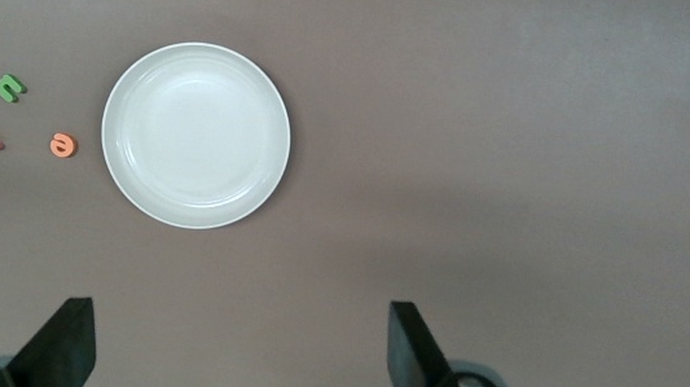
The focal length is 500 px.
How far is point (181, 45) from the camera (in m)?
0.510
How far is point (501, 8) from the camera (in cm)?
52.7
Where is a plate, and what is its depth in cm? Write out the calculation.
Position in the image: (196, 124)
Opposite edges: (102, 135), (289, 135)
Apparent size = 289 − 102 = 187 px
Actual size ≈ 19.7 cm
Depth = focal length × actual size ÷ apparent size = 500 × 19.7 ÷ 187 = 52.7 cm
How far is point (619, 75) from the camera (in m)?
0.536
